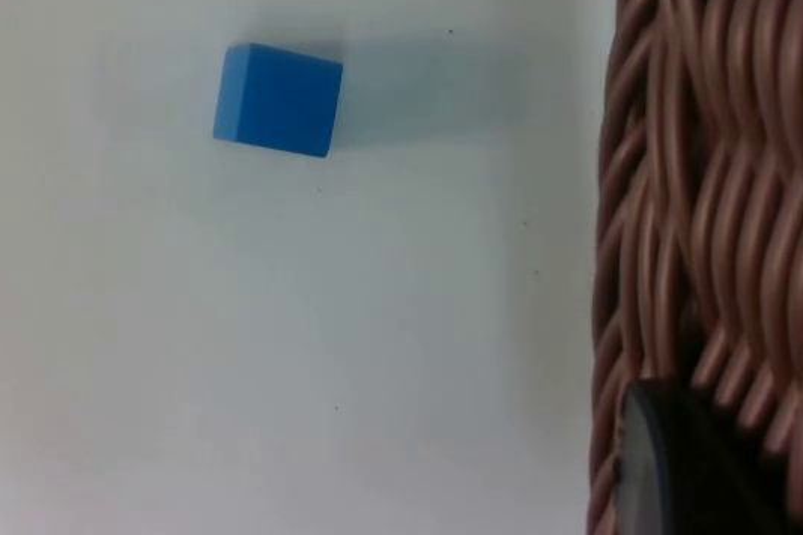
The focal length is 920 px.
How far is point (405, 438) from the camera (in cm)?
31.9
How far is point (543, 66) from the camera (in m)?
0.333
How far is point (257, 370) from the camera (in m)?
0.298
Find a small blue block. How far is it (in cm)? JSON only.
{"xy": [278, 95], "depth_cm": 26.7}
